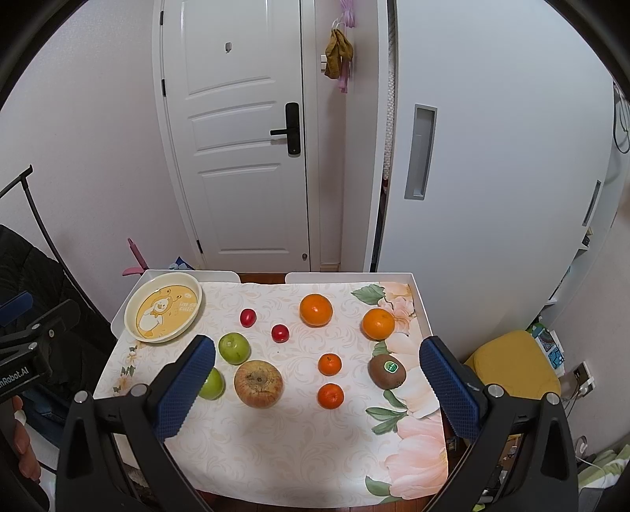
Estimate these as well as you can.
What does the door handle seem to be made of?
It seems to be made of black metal.
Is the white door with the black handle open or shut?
The white door is shut.
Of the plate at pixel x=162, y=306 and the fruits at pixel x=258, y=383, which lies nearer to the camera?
The fruits sit closer.
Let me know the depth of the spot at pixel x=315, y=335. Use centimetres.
About 42.4 cm.
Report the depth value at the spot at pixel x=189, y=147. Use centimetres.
The camera is 108.4 cm from the spot at pixel x=189, y=147.
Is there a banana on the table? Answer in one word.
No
